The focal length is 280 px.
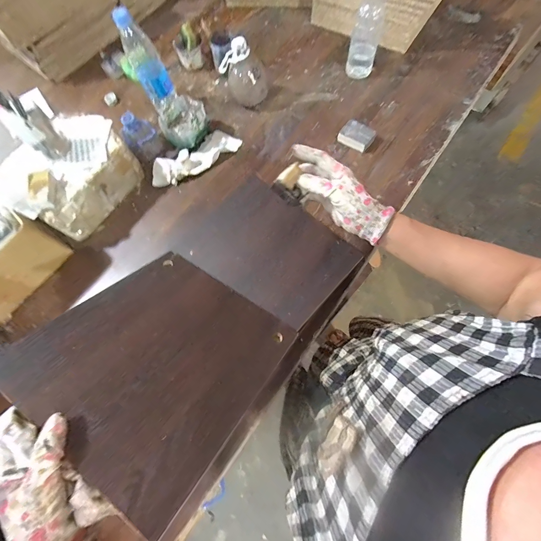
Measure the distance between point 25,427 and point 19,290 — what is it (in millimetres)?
394

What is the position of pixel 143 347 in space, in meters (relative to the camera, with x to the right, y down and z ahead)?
(-0.167, 0.101, 0.372)

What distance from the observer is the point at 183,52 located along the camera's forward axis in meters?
0.740

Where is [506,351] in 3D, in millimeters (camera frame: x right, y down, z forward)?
(172, 59, 206)

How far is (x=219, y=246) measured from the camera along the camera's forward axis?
643 millimetres

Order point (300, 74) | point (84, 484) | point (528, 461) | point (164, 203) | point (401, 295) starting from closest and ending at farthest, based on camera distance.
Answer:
point (528, 461) → point (84, 484) → point (164, 203) → point (300, 74) → point (401, 295)

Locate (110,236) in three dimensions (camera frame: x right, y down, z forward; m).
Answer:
(-0.352, -0.074, 0.621)

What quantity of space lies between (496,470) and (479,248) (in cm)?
28.8

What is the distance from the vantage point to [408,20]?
26.83 inches

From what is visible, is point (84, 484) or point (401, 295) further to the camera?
point (401, 295)

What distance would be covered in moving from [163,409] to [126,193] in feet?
1.687

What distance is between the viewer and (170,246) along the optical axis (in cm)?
62.0

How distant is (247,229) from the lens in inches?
25.25

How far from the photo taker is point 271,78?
750 mm

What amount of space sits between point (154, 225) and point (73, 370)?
365 millimetres

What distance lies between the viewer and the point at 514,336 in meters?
0.206

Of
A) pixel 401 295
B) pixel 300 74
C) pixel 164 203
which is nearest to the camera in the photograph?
pixel 164 203

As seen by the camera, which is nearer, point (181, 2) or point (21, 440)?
point (21, 440)

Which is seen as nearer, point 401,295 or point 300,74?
point 300,74

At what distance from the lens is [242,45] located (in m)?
0.601

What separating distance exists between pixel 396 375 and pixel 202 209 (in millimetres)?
517

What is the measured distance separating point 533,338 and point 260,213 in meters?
0.512

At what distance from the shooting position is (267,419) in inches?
47.41
